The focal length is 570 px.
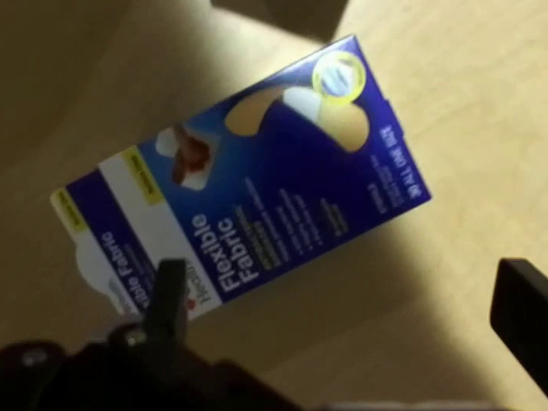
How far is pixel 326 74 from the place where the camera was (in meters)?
0.21

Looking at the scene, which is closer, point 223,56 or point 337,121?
point 337,121

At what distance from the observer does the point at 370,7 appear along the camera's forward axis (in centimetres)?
24.3

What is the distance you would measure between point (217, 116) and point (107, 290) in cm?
7.9

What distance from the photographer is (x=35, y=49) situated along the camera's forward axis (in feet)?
0.74

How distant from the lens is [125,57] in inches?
9.14

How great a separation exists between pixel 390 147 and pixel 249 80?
2.59 inches

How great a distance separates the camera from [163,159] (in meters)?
0.21

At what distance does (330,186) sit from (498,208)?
9.1 centimetres

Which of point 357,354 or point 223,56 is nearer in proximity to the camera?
point 223,56

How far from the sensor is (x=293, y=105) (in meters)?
0.21

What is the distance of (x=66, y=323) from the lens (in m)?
0.24

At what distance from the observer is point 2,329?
9.49 inches

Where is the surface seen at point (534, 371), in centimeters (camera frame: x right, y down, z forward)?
(6.3, 4.0, 14.2)

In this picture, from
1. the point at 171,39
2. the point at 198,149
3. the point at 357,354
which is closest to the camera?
the point at 198,149

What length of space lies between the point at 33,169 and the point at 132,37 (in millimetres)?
69

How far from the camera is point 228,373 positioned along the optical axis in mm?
95

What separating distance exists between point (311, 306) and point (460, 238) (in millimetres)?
74

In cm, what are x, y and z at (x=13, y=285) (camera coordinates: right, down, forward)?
(-11.3, 3.5, 23.9)

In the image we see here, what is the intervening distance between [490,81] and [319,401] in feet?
0.53

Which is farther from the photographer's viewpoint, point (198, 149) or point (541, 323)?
point (198, 149)

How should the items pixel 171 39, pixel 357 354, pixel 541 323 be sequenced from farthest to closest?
pixel 357 354, pixel 171 39, pixel 541 323

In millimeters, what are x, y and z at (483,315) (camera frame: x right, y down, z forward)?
(96, 51, 269)
